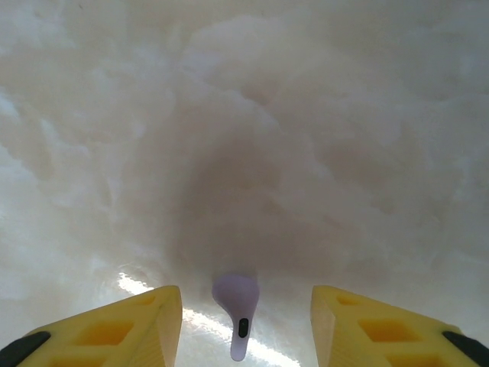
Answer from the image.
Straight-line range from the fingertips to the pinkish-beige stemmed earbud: 0.5 inches.
